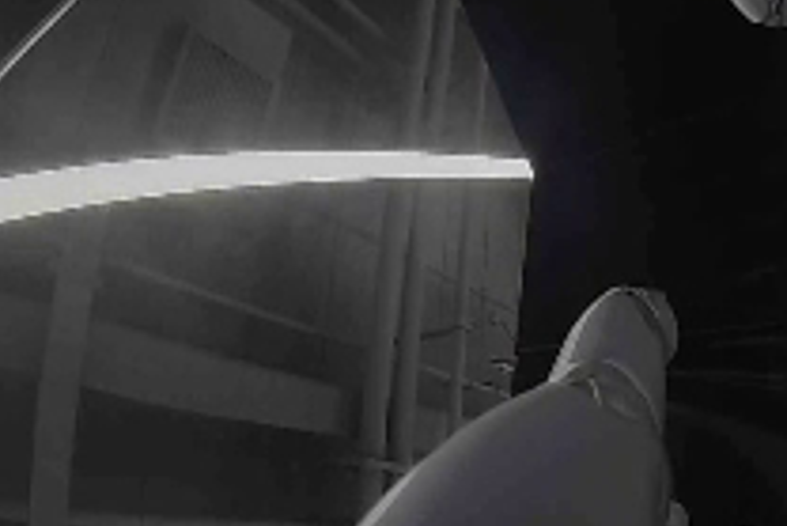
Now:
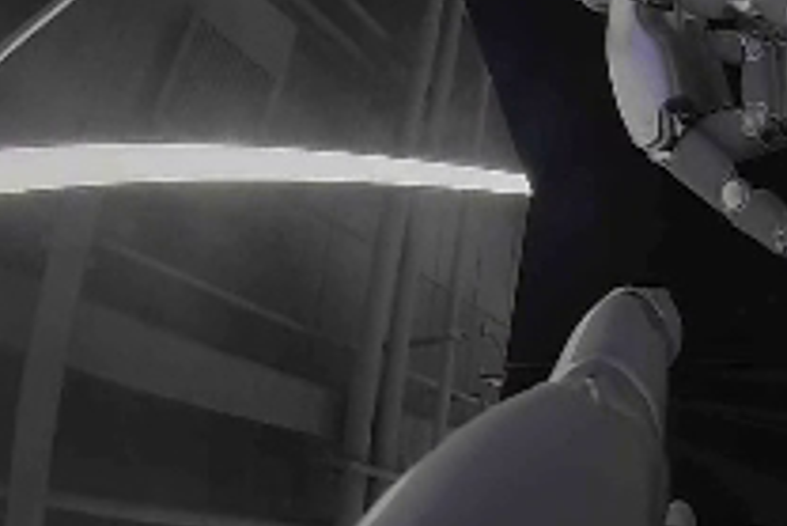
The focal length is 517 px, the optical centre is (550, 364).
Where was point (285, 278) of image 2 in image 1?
[293, 281]
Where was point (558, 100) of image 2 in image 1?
[555, 81]
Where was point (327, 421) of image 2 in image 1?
[342, 420]
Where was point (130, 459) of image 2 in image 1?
[148, 473]
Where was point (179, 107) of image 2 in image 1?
[179, 121]
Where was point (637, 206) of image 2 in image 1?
[640, 180]
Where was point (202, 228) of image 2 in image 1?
[208, 239]
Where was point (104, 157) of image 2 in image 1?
[106, 175]
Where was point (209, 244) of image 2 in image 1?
[216, 253]
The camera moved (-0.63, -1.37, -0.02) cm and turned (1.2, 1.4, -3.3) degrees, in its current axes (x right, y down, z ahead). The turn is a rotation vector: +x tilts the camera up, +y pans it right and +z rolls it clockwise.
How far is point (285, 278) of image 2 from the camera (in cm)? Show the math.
In image 1: (293, 281)
Lens distortion: too large to triangulate
Depth by eye ≈ 218.8 cm
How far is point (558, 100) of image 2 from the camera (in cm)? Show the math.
In image 1: (555, 81)
Lens distortion: too large to triangulate
Depth by eye ≈ 146.6 cm
